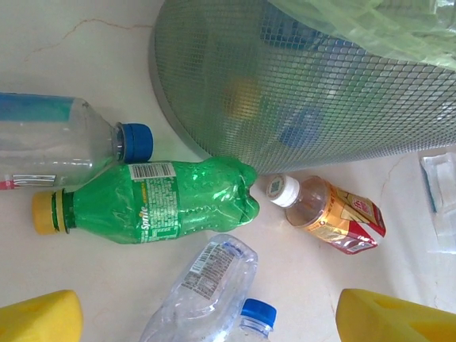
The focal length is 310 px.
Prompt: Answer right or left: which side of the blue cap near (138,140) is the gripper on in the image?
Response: right

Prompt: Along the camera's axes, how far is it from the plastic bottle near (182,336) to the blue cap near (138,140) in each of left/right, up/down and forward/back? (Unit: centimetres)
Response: 3.3 to the left, 13.9 up, 0.8 forward

